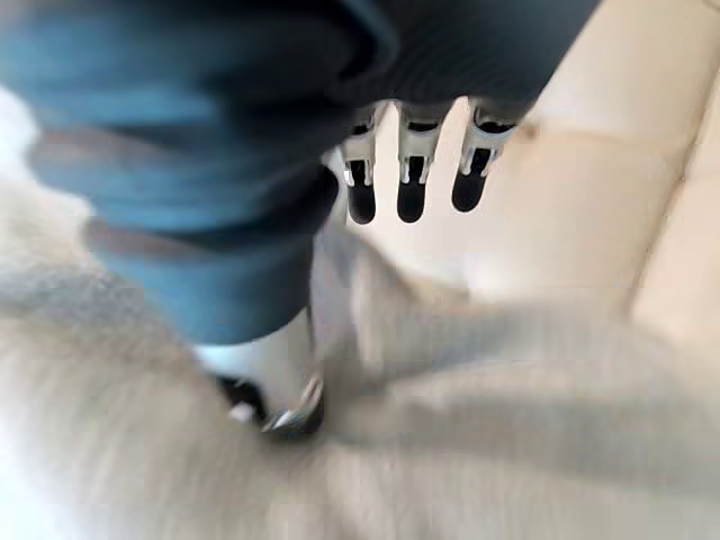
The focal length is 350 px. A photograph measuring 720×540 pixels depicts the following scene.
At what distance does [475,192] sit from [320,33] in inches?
5.16

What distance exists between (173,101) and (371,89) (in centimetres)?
3.7

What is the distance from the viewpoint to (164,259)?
73mm

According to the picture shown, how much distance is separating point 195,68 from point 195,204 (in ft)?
0.095

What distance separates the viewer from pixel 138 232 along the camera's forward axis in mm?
72

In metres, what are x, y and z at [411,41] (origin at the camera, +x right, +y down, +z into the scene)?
(0.011, -0.041, 0.059)

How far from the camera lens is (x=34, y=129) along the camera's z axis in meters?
0.063

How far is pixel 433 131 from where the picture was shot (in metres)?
0.121

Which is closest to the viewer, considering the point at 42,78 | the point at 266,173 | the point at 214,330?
the point at 42,78

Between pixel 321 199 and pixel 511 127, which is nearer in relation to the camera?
pixel 321 199

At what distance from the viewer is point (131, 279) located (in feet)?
0.220

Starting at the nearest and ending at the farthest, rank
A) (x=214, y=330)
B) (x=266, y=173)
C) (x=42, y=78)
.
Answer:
1. (x=42, y=78)
2. (x=266, y=173)
3. (x=214, y=330)

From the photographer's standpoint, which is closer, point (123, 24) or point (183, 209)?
point (123, 24)

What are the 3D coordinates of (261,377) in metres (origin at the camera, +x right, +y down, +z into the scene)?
(-0.033, 0.036, 0.141)

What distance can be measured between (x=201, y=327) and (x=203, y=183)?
44 mm

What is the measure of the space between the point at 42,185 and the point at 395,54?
68 mm

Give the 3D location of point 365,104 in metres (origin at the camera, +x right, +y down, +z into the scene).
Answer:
(0.004, -0.038, 0.073)

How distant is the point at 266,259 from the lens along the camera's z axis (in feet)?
0.262

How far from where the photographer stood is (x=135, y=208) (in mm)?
71

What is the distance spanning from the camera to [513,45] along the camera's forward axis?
6.1 centimetres

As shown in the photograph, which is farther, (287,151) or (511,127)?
(511,127)

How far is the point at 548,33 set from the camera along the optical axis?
60 mm
